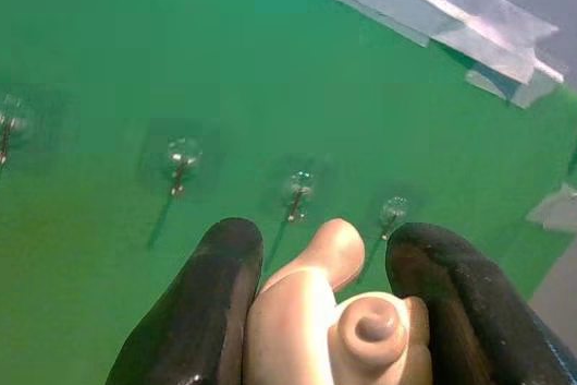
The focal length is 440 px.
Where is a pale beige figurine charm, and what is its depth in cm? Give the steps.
Position in the image: (327, 358)
Edge pixels: (246, 343), (427, 343)
Span in the image = 427 − 246 = 181 px
Physical span ≈ 3.0 cm
Depth = focal length × physical span ÷ span in the image = 440 × 3.0 ÷ 181 = 7.3 cm
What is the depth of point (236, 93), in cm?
28.9
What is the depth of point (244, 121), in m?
0.298
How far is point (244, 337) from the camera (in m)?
0.075
